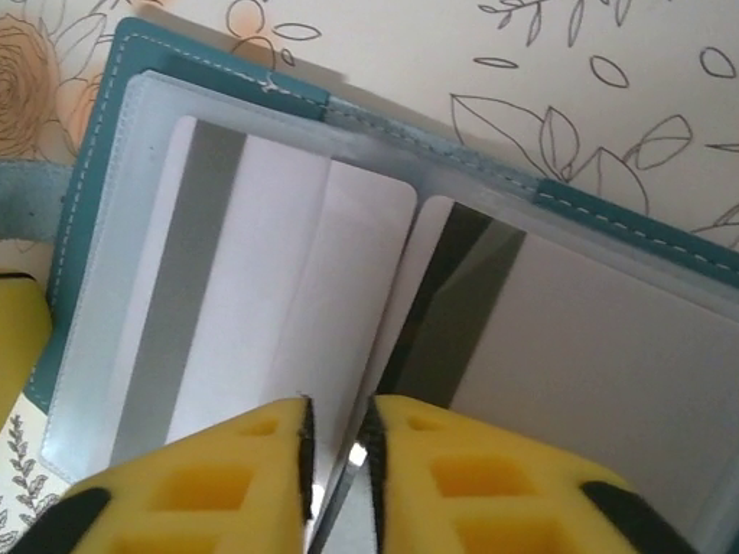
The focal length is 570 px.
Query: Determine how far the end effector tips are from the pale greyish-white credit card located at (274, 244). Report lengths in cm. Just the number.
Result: 3
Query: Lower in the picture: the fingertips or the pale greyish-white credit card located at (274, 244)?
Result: the fingertips
